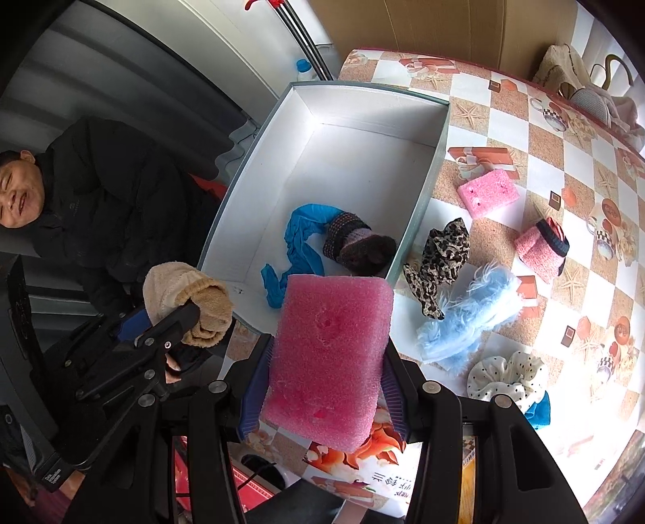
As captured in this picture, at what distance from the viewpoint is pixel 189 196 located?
570 mm

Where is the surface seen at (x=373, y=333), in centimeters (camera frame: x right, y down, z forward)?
(1.8, 2.2, 9.0)

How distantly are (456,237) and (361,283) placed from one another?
0.526 ft

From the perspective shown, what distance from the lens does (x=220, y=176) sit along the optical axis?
110.3 centimetres

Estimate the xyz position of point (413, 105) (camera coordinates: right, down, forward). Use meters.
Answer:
(0.096, -0.185, 0.212)

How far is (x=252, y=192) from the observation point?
0.297 metres

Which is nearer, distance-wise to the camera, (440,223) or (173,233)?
(440,223)

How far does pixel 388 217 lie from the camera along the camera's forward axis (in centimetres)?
29.0

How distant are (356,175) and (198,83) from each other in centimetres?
96.0

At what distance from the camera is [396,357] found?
0.093 metres

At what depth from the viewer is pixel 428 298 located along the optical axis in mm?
207

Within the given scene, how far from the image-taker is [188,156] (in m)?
0.888

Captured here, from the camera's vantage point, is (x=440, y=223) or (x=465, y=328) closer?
(x=465, y=328)

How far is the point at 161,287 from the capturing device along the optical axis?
0.150 meters

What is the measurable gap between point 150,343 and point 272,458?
30.7 cm

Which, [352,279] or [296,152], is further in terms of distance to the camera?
[296,152]

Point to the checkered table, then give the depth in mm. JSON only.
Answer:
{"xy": [504, 117], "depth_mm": 236}

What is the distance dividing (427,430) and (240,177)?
0.957ft
